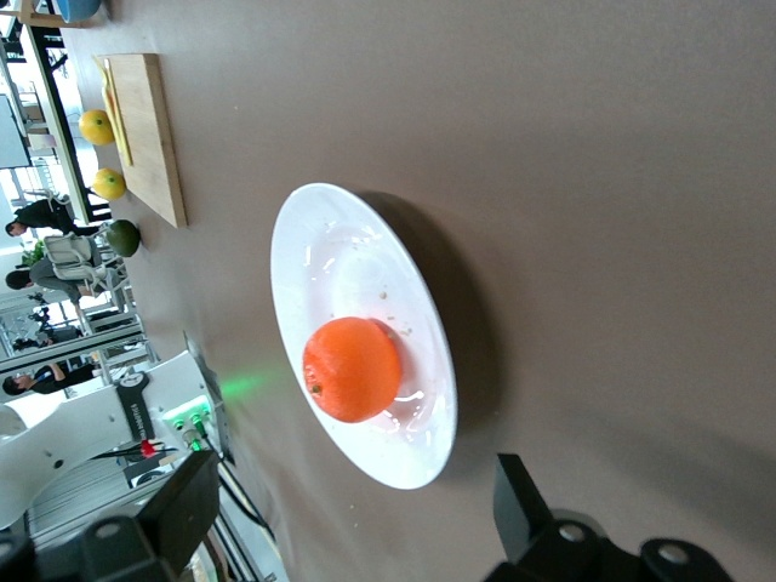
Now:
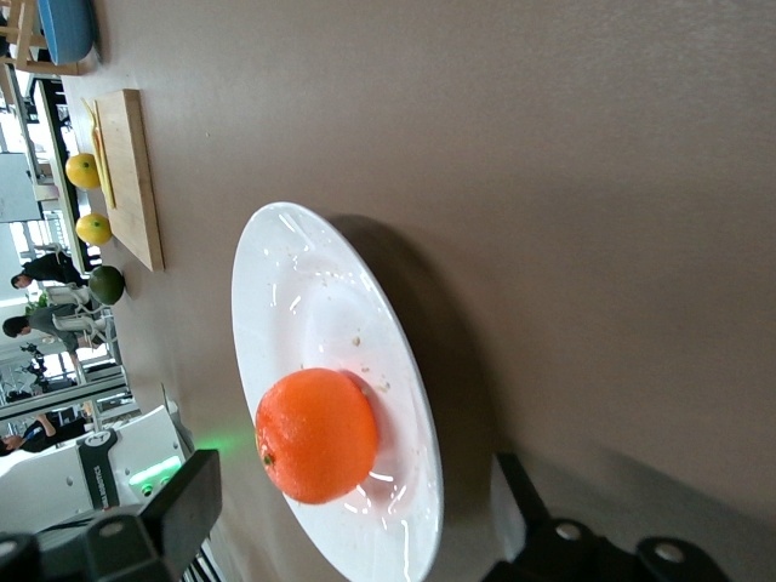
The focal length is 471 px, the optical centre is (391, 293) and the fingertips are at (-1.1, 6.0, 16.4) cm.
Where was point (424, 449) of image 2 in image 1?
[442, 377]
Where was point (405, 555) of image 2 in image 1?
[424, 459]
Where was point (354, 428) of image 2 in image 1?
[383, 364]
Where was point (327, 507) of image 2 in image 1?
[361, 425]
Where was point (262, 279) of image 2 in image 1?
[299, 243]
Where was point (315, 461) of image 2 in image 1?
[355, 389]
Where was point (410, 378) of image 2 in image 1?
[433, 325]
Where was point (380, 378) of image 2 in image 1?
[403, 325]
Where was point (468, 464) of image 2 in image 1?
[474, 390]
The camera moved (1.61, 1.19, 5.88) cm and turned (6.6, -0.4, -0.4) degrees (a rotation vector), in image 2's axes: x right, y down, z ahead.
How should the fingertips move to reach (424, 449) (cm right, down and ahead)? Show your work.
In image 1: (442, 377)
Lens distortion: small
Without the rotation = (442, 377) rotated by (-6.6, 0.4, 0.4) degrees = (446, 435)
Shift in x = 446 − 424 = 22 px
Pixels from centre = 446 − 391 = 55 px
Depth = (focal length × move right − pixels from centre × move ahead) / shift = (471 × 1.61 − 55 × 5.88) / 22 = (758.31 − 323.4) / 22 = 434.91 / 22 = 19.8 cm
Right of the camera = (x − centre x) × depth / focal length = (424 − 391) × 19.8 / 471 = 1.4 cm
Down from the camera = (y − centre y) × depth / focal length = (449 − 293) × 19.8 / 471 = 6.6 cm
Offset = (right, down, depth) − fingertips = (1.4, 6.6, 19.8) − (-1.1, 6.0, 16.4) = (2.5, 0.6, 3.4) cm
Between the fingers? no
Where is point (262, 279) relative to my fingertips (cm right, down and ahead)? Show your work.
In image 1: (299, 243)
Lens distortion: small
Without the rotation = (299, 243) rotated by (-6.6, 0.4, 0.4) degrees = (303, 297)
Shift in x = 303 − 262 = 41 px
Pixels from centre = 303 − 391 = -88 px
Depth = (focal length × move right − pixels from centre × move ahead) / shift = (471 × 1.61 − (-88) × 5.88) / 41 = (758.31 − (-517.44)) / 41 = 1275.75 / 41 = 31.1 cm
Right of the camera = (x − centre x) × depth / focal length = (262 − 391) × 31.1 / 471 = -8.5 cm
Down from the camera = (y − centre y) × depth / focal length = (279 − 293) × 31.1 / 471 = -0.9 cm
Offset = (right, down, depth) − fingertips = (-8.5, -0.9, 31.1) − (-1.1, 6.0, 16.4) = (-7.4, -6.9, 14.7) cm
Between the fingers? no
